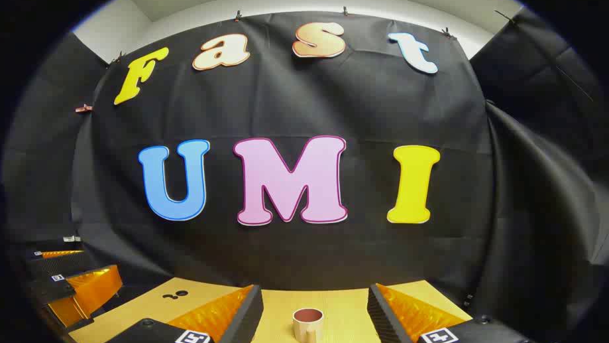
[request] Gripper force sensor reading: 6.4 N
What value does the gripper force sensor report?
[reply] 6.4 N
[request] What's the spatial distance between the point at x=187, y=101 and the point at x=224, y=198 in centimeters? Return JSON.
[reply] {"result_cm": 44.2}
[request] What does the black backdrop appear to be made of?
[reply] It appears to be fabric.
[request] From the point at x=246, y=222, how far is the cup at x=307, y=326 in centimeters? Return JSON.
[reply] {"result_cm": 41.1}
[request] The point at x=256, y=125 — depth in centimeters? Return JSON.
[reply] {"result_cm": 68.0}
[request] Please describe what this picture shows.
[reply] A wide-angle view shows a gripper's two fingers on either side of a small cup on a wooden-looking table, with large colourful letters reading "Fast UMI" on a black backdrop.
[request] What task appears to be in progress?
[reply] The gripper appears to be approaching a small cup, possibly to grasp it.
